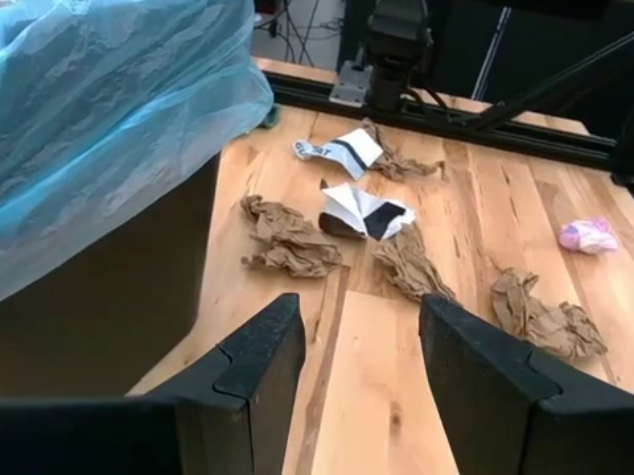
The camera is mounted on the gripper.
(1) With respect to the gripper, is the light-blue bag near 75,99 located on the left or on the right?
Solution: left
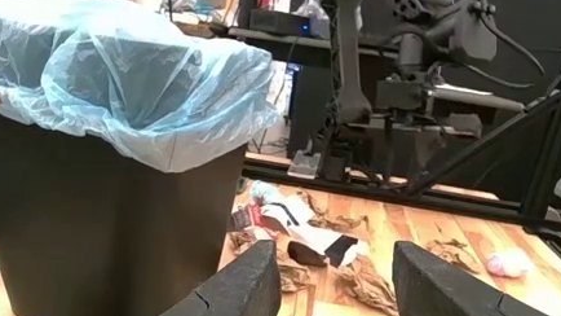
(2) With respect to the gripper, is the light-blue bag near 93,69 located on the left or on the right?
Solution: left
